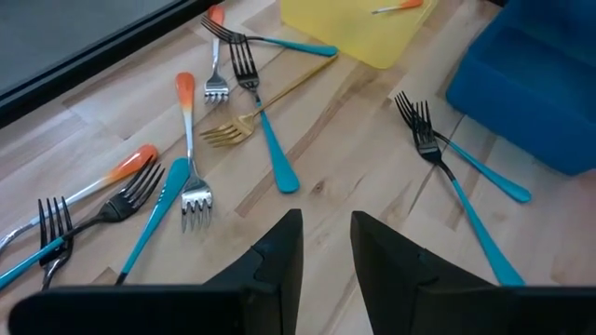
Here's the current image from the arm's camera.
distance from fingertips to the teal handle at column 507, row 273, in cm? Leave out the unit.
24.3
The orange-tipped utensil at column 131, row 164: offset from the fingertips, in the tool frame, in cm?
16.8 left, 3.5 down, 16.7 forward
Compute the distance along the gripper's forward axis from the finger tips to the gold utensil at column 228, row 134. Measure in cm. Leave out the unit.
20.8
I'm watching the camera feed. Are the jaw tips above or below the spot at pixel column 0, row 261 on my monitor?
above
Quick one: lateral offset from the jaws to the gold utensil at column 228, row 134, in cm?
8.5 left
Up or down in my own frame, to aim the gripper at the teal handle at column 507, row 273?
down
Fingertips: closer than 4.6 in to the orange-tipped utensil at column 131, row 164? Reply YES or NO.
NO
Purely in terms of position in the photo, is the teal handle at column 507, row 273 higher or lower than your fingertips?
lower
